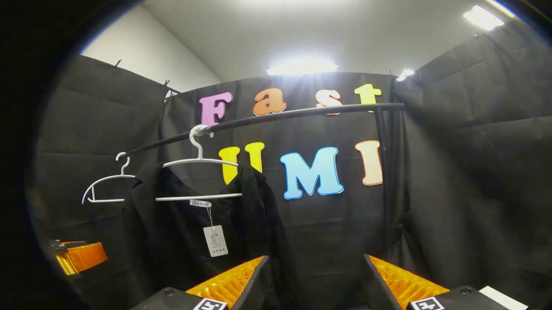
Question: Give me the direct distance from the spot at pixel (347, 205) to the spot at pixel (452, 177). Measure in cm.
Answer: 59.0 cm

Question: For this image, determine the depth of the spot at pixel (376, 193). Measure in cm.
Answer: 92.3 cm

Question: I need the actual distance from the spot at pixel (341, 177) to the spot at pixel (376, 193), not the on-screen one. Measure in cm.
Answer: 23.3 cm

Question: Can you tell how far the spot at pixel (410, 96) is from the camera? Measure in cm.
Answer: 93.7 cm

